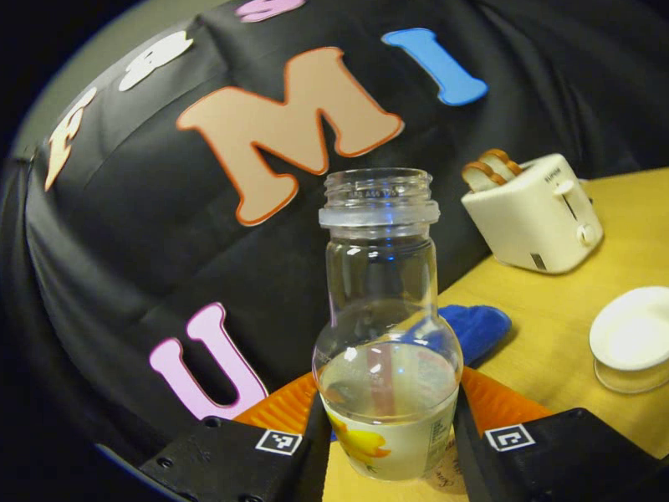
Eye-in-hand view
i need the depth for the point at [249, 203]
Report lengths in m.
Approximately 0.445 m.
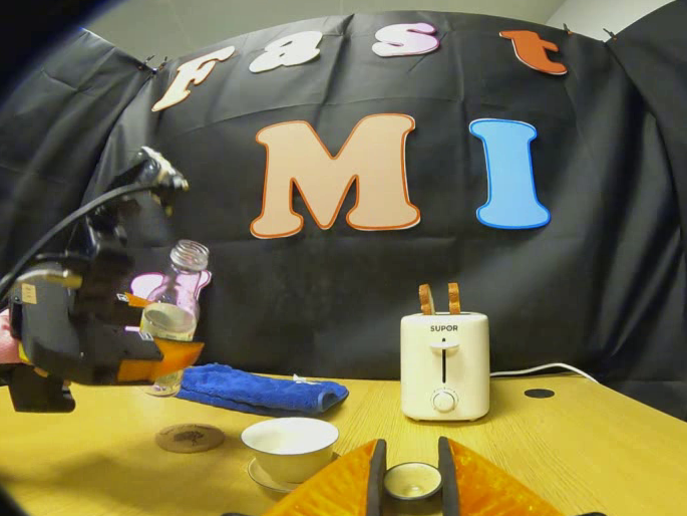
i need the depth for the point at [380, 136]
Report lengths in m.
Approximately 0.740 m.
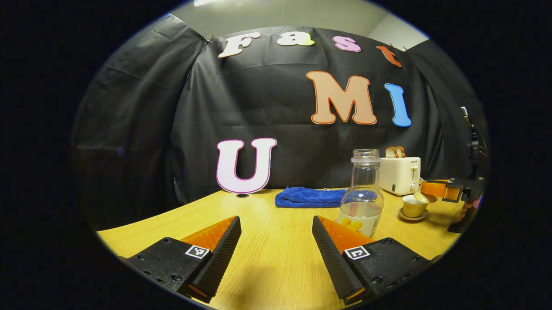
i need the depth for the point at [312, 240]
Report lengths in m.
Approximately 0.209 m.
